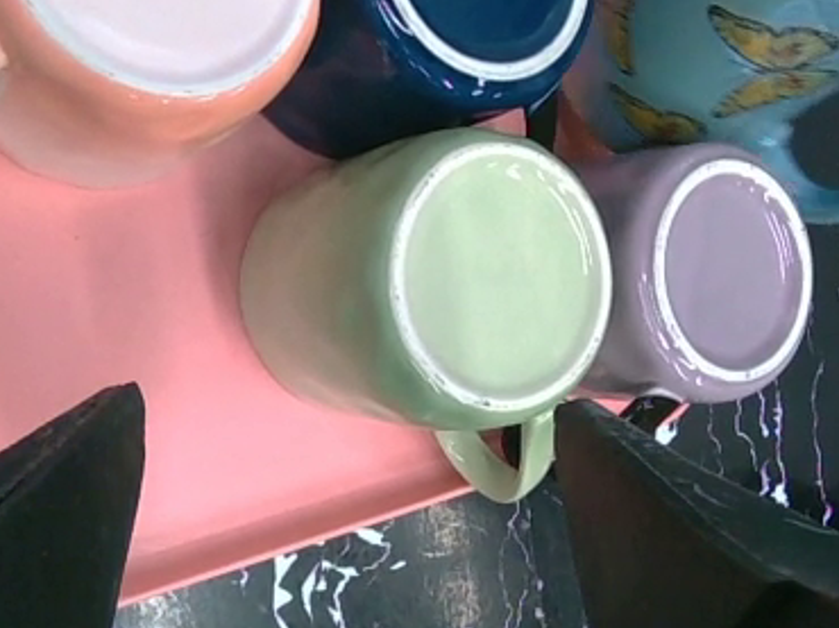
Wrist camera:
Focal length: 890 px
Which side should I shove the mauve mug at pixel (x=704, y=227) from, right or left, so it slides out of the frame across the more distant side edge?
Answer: right
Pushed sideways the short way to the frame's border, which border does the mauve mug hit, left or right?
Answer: right
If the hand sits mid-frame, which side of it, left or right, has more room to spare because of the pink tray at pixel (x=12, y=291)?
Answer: right
